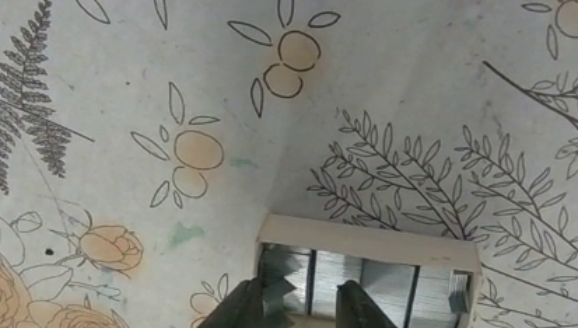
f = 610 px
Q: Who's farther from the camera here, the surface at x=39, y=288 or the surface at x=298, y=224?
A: The surface at x=39, y=288
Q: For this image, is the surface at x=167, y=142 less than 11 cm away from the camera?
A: No
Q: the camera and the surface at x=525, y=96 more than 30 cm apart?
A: No
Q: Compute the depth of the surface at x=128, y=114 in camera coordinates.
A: 15.3 cm
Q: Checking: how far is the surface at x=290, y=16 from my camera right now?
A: 13.4 cm
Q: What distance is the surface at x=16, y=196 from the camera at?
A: 17.1 cm
